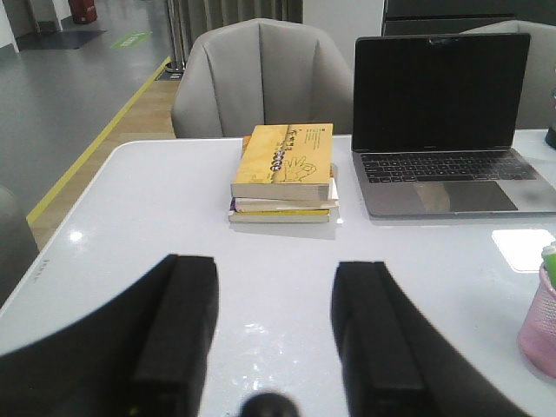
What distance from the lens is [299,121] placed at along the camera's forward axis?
3.806 feet

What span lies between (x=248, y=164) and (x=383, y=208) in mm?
220

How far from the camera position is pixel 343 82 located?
1.06 metres

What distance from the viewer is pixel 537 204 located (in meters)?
0.65

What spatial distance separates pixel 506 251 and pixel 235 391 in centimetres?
40.0

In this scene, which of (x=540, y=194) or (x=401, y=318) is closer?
(x=401, y=318)

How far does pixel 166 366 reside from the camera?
0.07 m

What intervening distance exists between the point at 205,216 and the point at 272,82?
57.6cm

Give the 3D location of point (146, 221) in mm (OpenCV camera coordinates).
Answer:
(-204, 51, 659)

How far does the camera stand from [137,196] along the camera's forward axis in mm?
720

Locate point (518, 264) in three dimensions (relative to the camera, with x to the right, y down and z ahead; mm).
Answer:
(310, 98, 557)

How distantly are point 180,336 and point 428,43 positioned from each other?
763mm

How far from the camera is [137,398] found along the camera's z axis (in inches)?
2.89

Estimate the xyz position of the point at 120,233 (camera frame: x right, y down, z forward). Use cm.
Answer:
(-23.6, 6.6, 63.7)

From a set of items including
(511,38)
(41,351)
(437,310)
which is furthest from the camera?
(511,38)

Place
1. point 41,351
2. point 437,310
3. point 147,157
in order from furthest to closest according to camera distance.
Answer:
point 147,157 → point 437,310 → point 41,351

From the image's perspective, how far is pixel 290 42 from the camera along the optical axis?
1.09 meters

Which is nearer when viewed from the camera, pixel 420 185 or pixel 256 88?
pixel 420 185

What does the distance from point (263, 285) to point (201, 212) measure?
0.632ft

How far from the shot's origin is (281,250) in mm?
594

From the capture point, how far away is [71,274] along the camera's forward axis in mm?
566

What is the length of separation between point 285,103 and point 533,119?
61.4 cm

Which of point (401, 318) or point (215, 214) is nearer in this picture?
point (401, 318)
